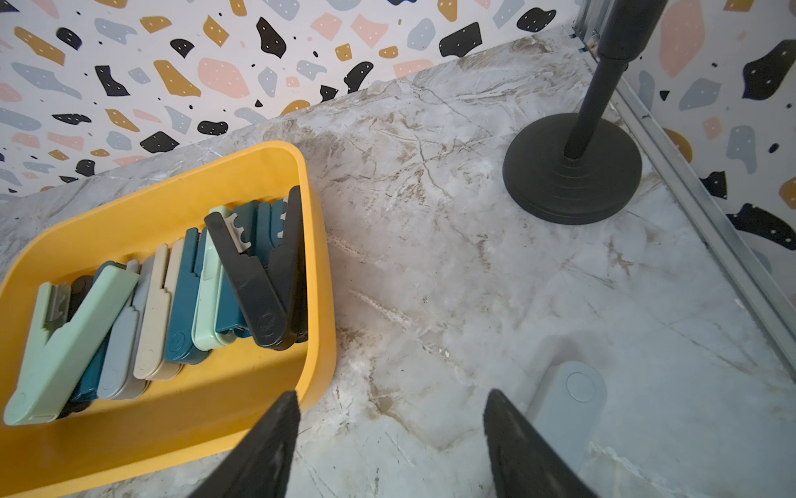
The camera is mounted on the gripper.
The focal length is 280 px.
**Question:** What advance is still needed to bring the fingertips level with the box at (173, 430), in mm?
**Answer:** 97

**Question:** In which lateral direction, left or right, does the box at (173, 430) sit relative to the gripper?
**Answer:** left

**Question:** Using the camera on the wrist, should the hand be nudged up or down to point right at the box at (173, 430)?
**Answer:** down

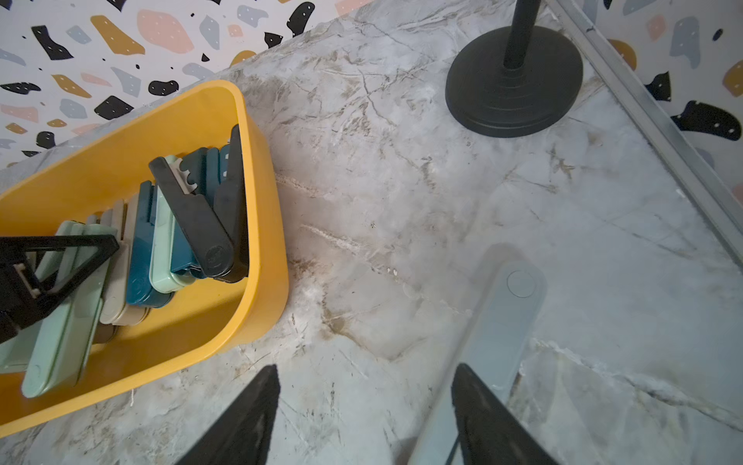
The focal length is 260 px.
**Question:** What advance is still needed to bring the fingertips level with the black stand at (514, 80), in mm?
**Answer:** 199

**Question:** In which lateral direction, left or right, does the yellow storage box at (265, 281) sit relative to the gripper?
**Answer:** left

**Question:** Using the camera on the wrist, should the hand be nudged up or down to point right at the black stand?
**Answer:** up

